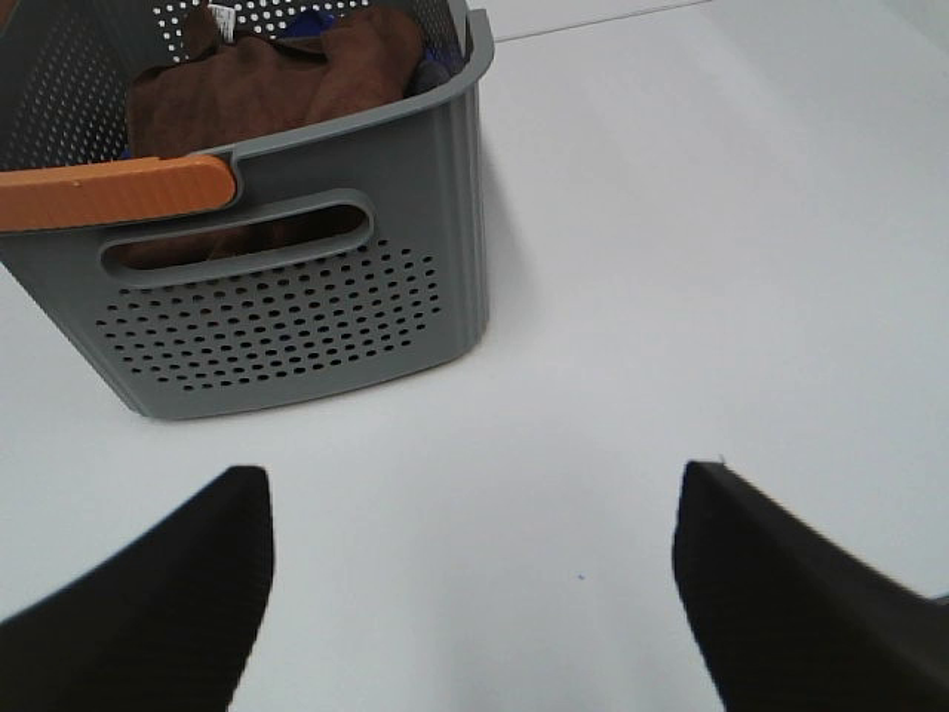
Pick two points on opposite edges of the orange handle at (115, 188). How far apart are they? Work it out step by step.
True size ≈ 2.4 cm
Edge pixels: (113, 162), (119, 221)
Size in pixels = √((119 - 113)² + (221 - 162)²) = 59 px
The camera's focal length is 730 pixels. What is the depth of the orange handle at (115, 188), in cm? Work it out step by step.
Distance from the camera = focal length · true size / size in pixels = 730 · 2.4 / 59 = 29.7 cm
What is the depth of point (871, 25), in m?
0.676
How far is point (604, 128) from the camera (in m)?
0.607
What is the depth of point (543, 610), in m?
0.358
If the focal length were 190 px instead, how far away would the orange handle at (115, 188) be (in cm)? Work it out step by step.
Distance from the camera = focal length · true size / size in pixels = 190 · 2.4 / 59 = 7.7 cm
